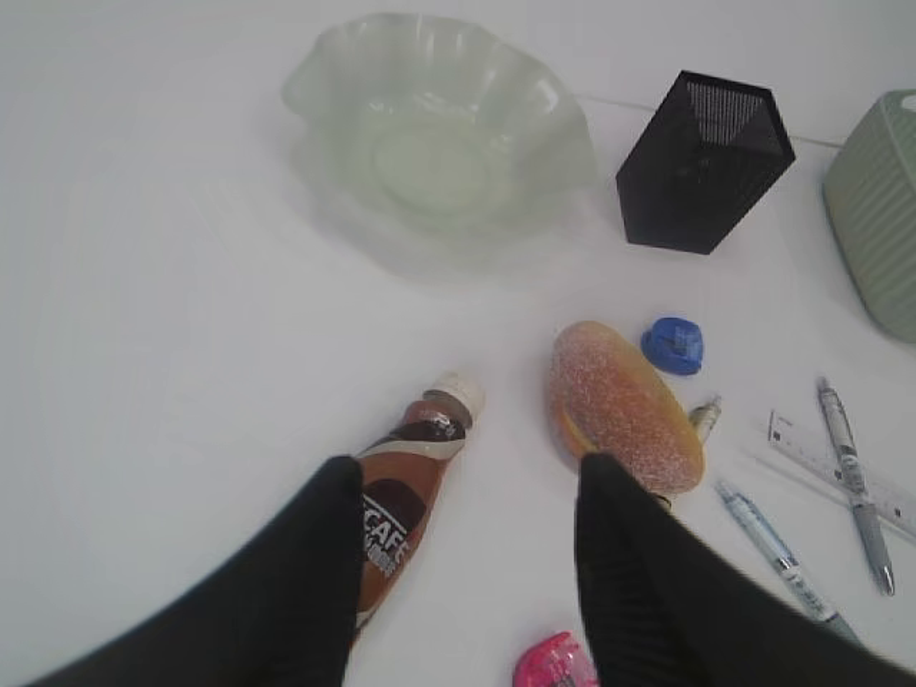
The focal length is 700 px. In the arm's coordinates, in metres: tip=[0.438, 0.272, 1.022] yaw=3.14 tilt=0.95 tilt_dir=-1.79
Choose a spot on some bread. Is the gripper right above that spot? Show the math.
Bread: at (608, 401)
Where the gripper would land: (304, 663)
Error right in the image ≈ 0.143 m
Error up in the image ≈ 0.129 m
Image right, in the arm's axes = (cos(yaw), sin(yaw)) = (cos(3.14), sin(3.14)) = (-1.000, 0.002)
Image up, in the arm's axes = (-sin(yaw), cos(yaw)) = (-0.002, -1.000)
Move = error right × image right + error up × image up = 0.143 × (-1.000, 0.002) + 0.129 × (-0.002, -1.000) = (-0.143, -0.129) m
New position = tip + move = (0.438, 0.272) + (-0.143, -0.129) = (0.295, 0.143) m
Distance to move = √((-0.143)² + (-0.129)²) = 0.193 m
Lined up (within 0.02 m)? 0.193 ≥ 0.02, so no
